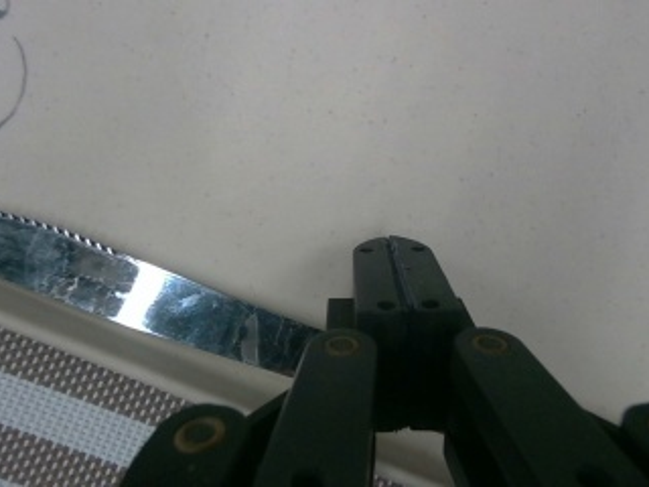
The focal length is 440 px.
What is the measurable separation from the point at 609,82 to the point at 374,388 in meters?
0.115

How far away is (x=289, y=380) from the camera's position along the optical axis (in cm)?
9.6

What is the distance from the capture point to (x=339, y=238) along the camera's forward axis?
11.3 centimetres

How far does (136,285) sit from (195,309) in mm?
15

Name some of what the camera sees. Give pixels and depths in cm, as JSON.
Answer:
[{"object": "knife", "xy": [126, 291], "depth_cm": 10.9}]

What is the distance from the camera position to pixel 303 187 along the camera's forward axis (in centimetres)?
11.3

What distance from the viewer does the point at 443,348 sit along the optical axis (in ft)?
0.247

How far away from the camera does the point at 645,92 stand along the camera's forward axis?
0.119 metres

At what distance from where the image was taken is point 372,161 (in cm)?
11.4

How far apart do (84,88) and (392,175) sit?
0.258 ft

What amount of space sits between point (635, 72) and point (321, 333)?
119 millimetres

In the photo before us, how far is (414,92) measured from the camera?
0.377 feet

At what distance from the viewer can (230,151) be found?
0.112 m

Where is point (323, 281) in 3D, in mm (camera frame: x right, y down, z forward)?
(0, 10, 113)

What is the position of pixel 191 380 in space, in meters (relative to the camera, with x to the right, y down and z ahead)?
(-0.032, 0.033, 0.108)
